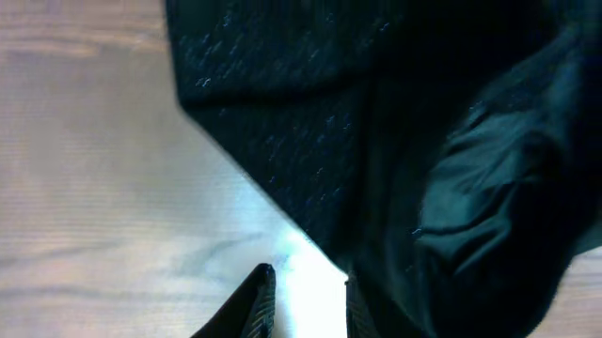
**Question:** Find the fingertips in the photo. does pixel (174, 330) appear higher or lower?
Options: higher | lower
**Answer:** lower

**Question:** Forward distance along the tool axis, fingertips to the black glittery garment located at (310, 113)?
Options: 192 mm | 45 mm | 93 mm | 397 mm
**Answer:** 192 mm

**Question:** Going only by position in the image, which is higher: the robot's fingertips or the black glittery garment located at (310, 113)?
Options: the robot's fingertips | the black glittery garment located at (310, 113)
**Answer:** the black glittery garment located at (310, 113)

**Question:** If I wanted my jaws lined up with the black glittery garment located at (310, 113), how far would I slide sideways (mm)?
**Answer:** Right by 7 mm.

